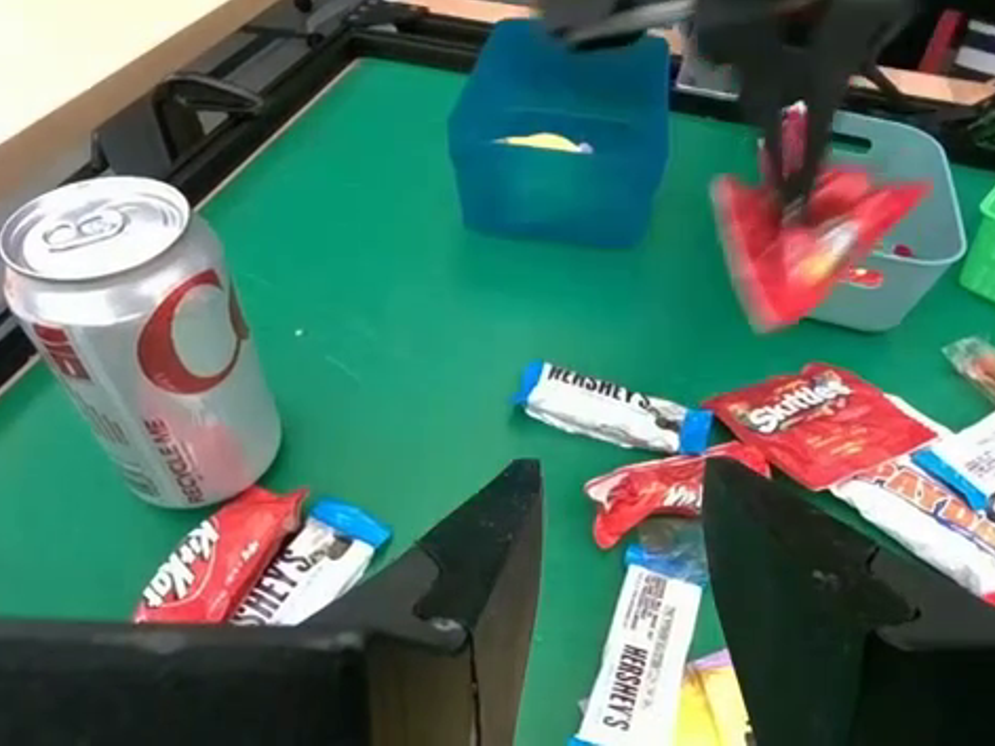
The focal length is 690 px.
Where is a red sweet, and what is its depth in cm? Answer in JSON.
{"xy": [213, 567], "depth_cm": 24.9}
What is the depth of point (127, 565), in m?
0.266
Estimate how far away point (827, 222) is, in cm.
24.7
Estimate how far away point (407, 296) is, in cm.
38.2
